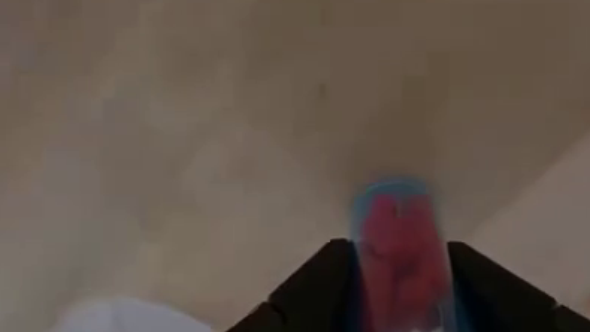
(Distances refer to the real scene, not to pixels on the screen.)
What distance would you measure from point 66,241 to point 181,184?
0.04 metres

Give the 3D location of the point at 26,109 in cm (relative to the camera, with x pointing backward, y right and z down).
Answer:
(-10.8, -5.5, -1.1)

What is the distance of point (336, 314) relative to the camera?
7.3cm

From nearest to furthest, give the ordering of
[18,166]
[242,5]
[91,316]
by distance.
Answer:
1. [242,5]
2. [18,166]
3. [91,316]

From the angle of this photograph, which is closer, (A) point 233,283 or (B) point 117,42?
(B) point 117,42

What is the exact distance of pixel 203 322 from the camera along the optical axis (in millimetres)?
140

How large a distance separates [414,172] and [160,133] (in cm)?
5.8

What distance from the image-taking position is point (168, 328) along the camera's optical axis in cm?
13.8

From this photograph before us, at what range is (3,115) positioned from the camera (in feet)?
0.36

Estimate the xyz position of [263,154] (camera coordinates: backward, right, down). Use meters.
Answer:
(-0.111, -0.007, -0.002)

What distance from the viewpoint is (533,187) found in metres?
0.11

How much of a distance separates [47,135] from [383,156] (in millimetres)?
73

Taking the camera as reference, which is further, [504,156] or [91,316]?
[91,316]

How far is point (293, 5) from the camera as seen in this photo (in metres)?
0.09

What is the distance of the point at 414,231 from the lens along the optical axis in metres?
0.10

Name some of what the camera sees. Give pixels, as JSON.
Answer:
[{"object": "small clear bottle", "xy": [398, 263]}]

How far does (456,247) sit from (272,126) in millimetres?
47

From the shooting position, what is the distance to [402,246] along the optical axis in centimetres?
9.1
